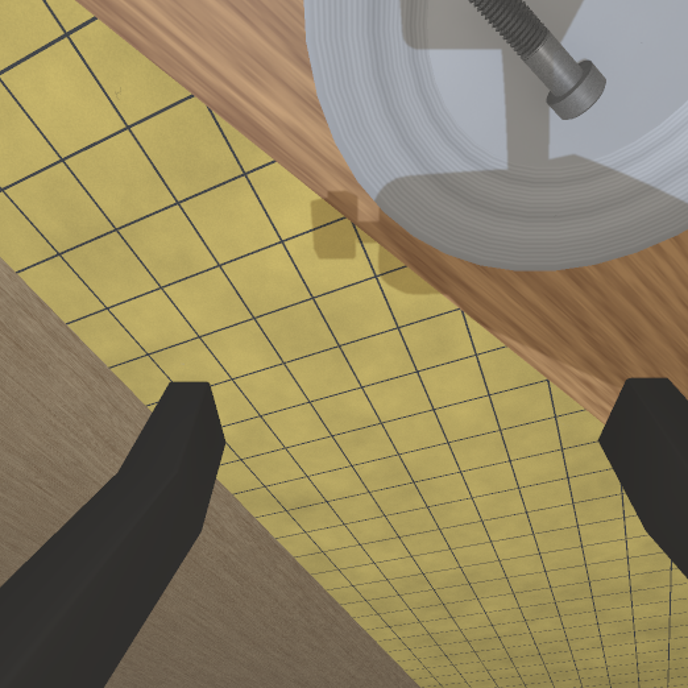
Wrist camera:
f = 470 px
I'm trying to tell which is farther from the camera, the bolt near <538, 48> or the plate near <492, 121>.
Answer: It's the plate.
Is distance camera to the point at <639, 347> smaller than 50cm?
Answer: Yes
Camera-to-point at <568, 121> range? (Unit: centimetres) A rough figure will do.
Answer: Roughly 19cm.
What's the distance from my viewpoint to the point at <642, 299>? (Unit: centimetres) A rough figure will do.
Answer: The camera is 25cm from the point at <642, 299>.
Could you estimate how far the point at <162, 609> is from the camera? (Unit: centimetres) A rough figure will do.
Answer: Looks like 212cm.
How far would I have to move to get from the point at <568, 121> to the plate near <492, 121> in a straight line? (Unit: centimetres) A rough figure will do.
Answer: Roughly 3cm.
